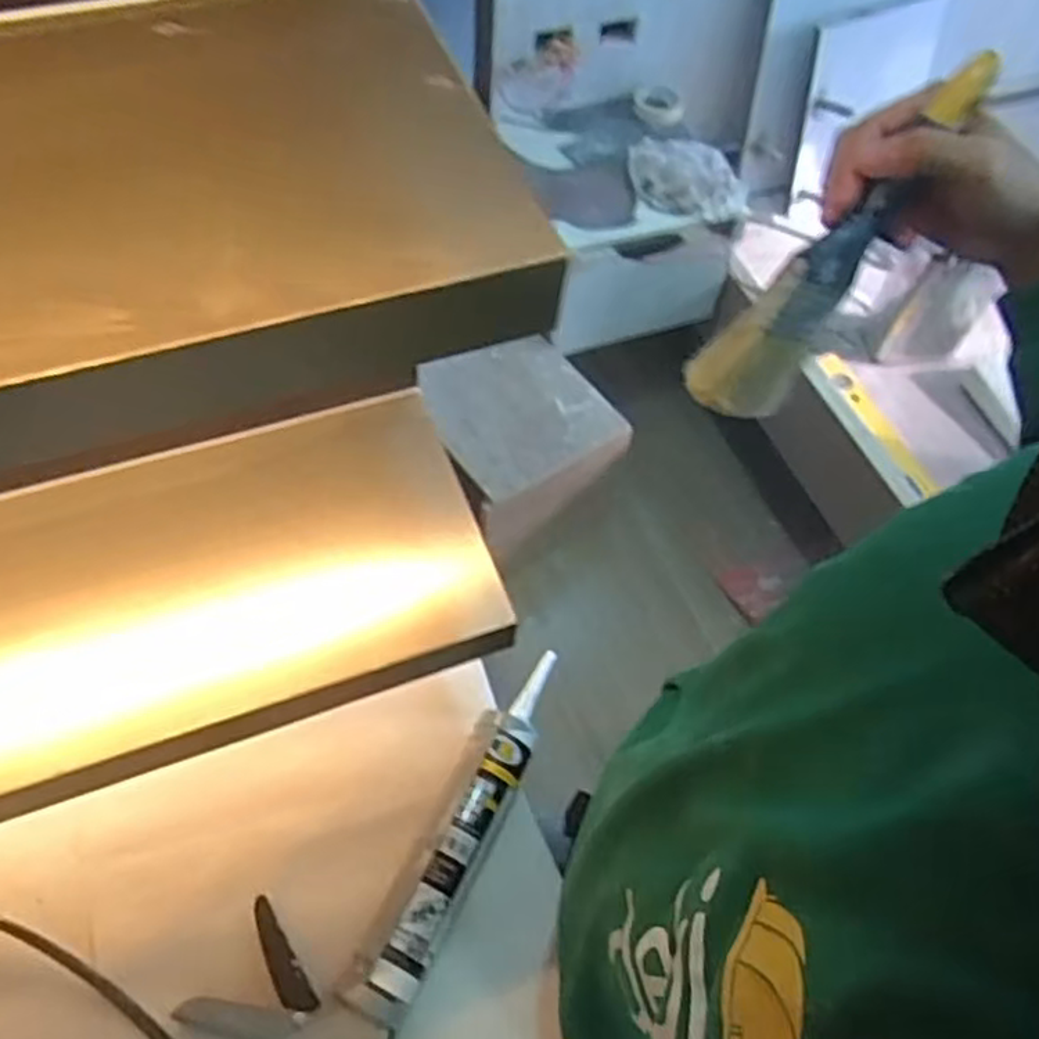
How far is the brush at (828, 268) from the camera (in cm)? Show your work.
Edges: (1001, 63), (694, 400)
True size across the line of sight ≈ 24.9 cm
Apparent size = √((1001 - 694)² + (400 - 63)²) = 456 px
Focal length ≈ 880 px
Depth = focal length × true size / apparent size = 880 × 24.9 / 456 = 48.1 cm
